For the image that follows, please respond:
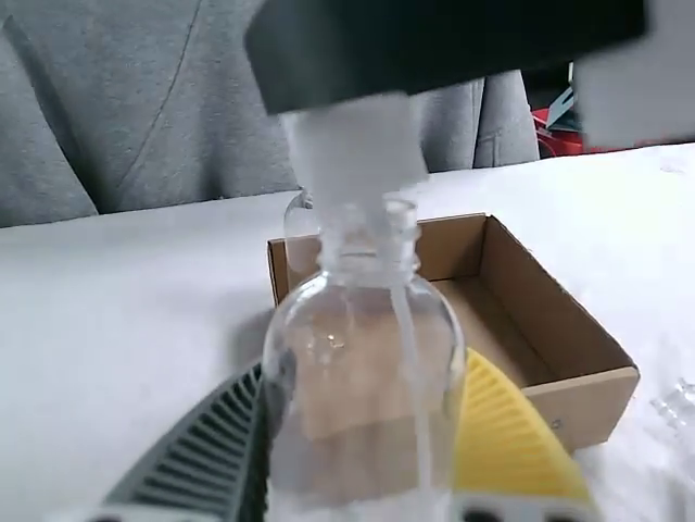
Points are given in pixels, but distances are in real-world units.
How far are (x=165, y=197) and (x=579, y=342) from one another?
1.236 feet

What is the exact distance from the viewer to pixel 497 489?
7.9 centimetres

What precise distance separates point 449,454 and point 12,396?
0.30 meters

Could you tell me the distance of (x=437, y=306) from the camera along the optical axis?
0.327 ft

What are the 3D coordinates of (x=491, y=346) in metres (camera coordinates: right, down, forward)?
(0.091, 0.053, 0.313)

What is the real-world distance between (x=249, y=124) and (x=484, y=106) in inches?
9.60

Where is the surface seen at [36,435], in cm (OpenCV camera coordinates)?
(-17.0, 9.4, 26.6)

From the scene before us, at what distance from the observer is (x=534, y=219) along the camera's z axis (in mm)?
440

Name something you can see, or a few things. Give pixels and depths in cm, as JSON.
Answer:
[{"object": "cardboard box", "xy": [543, 315], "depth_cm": 29.9}, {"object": "bottle", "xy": [358, 381], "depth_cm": 9.1}]

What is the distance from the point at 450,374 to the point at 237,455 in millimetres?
42

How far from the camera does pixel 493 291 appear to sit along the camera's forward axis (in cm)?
35.5

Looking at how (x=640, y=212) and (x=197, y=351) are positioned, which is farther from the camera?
(x=640, y=212)

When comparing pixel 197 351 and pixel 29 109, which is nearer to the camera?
pixel 197 351

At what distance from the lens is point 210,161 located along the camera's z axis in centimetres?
45.7

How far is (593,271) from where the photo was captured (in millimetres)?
369

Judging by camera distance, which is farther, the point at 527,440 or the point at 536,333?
the point at 536,333

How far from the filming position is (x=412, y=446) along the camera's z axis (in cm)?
9.3

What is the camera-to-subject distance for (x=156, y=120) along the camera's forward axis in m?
0.42
